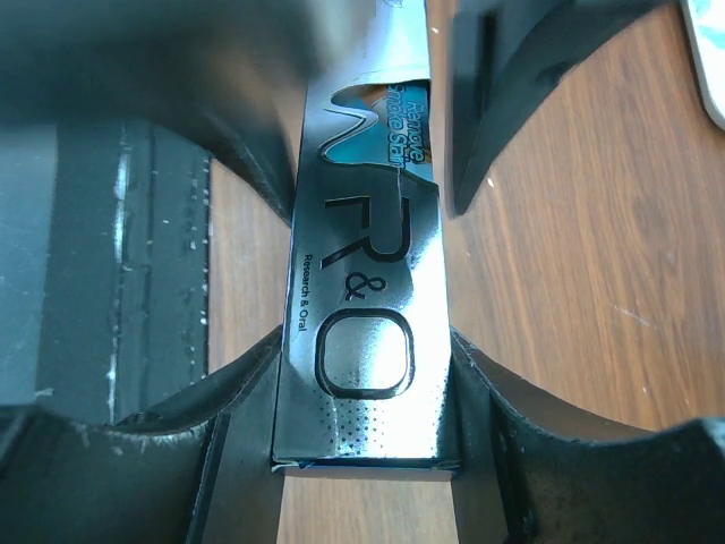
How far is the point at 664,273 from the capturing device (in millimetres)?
376

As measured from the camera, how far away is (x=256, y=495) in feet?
0.301

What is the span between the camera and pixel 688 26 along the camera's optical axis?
42.9cm

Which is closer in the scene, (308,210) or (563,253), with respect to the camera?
(308,210)

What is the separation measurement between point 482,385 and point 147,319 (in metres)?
0.291

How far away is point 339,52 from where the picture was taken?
0.165 meters

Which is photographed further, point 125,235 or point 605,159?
point 605,159

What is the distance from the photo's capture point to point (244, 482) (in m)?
0.084

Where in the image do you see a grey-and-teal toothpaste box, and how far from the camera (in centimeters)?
(368, 317), 12.1 centimeters

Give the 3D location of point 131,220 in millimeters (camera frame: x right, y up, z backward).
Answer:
(-178, 44, -329)

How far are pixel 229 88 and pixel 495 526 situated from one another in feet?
0.373

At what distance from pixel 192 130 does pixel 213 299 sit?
0.232 meters

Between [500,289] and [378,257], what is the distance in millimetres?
249

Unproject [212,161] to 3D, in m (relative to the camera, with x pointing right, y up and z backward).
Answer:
(-0.126, 0.093, -0.351)

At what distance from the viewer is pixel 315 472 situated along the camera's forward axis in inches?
4.32

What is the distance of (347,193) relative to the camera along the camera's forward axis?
139 millimetres

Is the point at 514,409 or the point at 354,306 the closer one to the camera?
the point at 514,409

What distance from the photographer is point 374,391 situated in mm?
112
